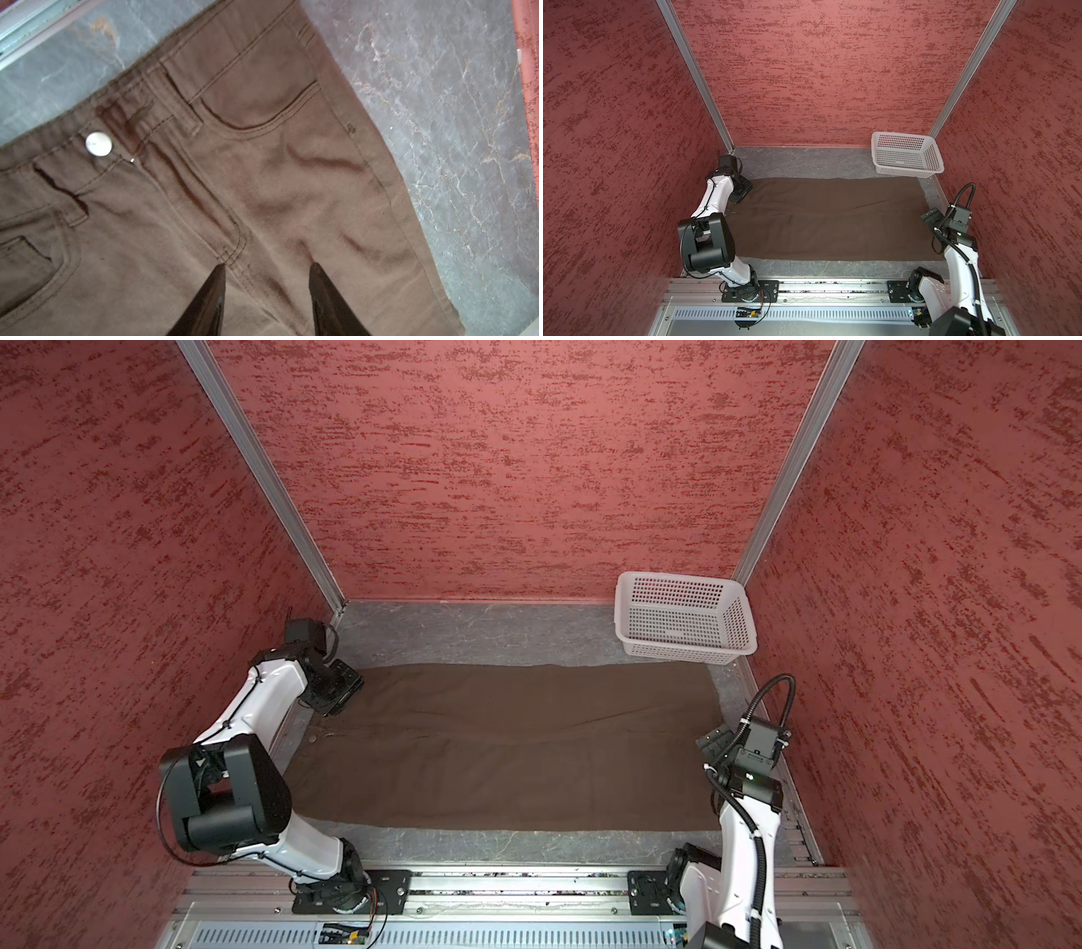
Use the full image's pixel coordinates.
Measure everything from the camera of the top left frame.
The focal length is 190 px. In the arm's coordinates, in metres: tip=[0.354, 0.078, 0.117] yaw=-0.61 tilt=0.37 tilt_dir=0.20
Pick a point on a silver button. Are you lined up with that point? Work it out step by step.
Silver button: pixel (98, 143)
Spot straight below the gripper: (240, 201)
Offset right in the image ≈ -0.106 m
Offset up in the image ≈ 0.057 m
Image right, in the arm's axes = (cos(yaw), sin(yaw)) = (cos(-0.61), sin(-0.61)) = (0.820, -0.573)
Image up, in the arm's axes = (-sin(yaw), cos(yaw)) = (0.573, 0.820)
Move = offset right × image right + offset up × image up = -0.106 × (0.820, -0.573) + 0.057 × (0.573, 0.820) = (-0.054, 0.107) m
New position = tip + move = (0.354, 0.078) + (-0.054, 0.107) = (0.300, 0.185) m
Distance to move = √((-0.054)² + 0.107²) = 0.120 m
Lined up (within 0.02 m)? 0.120 ≥ 0.02, so no
